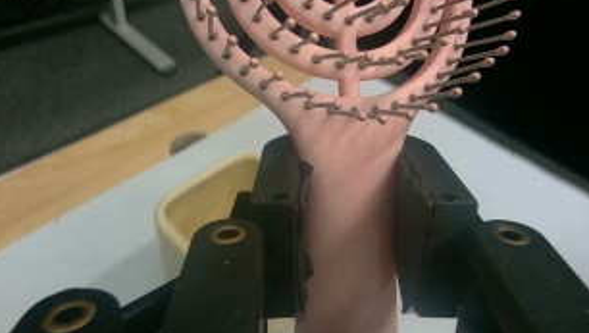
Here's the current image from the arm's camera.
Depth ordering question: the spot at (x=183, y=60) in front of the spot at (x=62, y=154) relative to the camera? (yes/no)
No
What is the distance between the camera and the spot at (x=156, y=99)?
149 centimeters
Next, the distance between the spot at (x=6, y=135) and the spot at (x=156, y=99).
46 centimeters
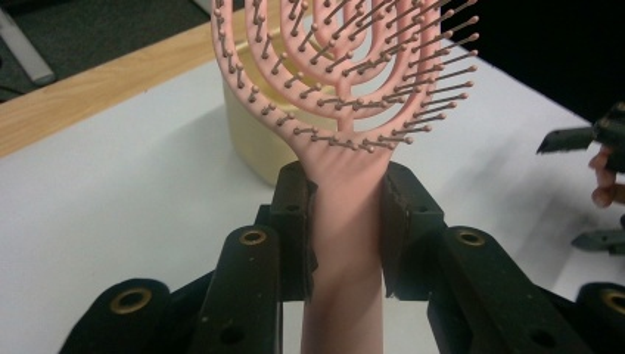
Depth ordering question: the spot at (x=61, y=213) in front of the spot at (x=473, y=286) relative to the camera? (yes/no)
No
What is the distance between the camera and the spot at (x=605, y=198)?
29 centimeters
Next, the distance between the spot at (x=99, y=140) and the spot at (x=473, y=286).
37 centimeters
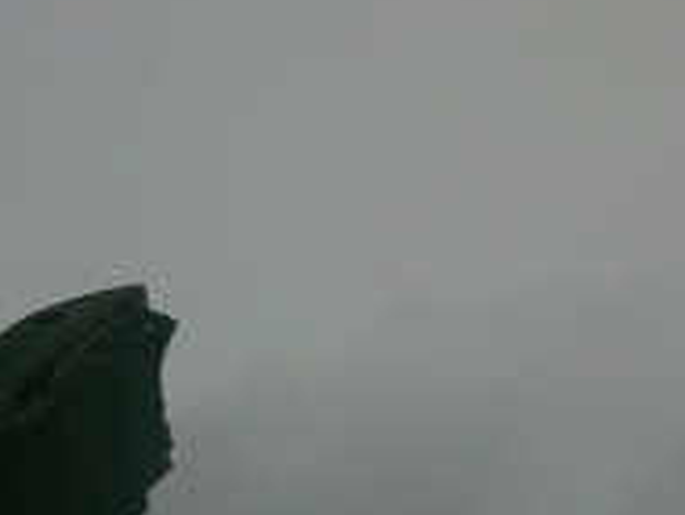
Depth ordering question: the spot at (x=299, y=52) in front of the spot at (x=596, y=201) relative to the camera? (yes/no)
No
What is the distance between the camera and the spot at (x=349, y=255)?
18 centimeters
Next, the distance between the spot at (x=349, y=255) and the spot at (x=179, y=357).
4 centimeters
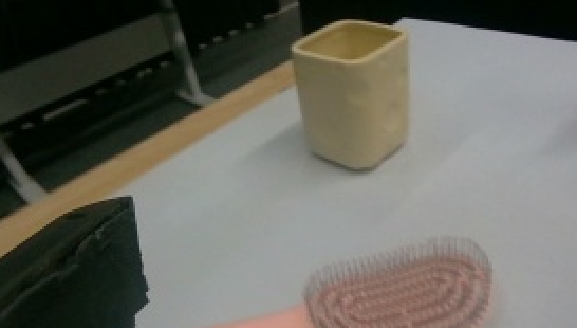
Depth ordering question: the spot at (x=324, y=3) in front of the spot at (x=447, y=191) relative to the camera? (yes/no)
No
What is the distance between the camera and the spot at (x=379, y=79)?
38 centimeters
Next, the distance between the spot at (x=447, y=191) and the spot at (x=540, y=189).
8 centimeters
